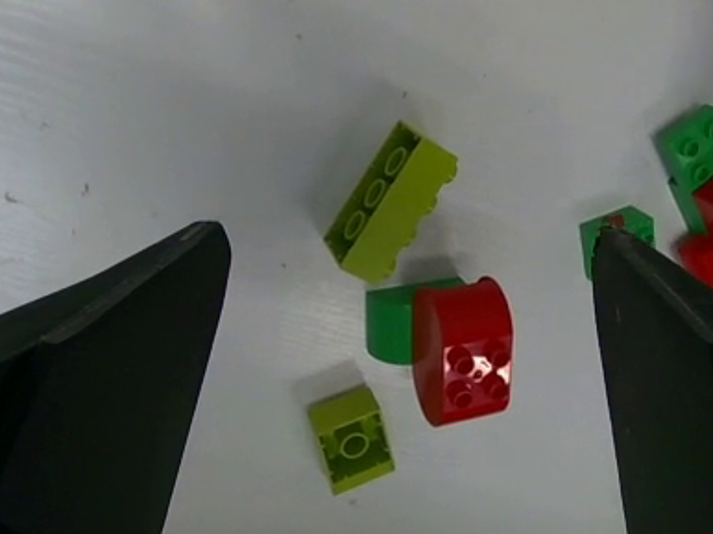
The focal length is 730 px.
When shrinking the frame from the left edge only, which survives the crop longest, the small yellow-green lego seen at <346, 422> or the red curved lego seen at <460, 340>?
the red curved lego

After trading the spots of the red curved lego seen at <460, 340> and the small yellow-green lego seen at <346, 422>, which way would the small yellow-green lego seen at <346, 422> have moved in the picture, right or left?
right

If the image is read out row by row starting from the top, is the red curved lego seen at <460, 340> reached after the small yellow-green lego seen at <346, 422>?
no

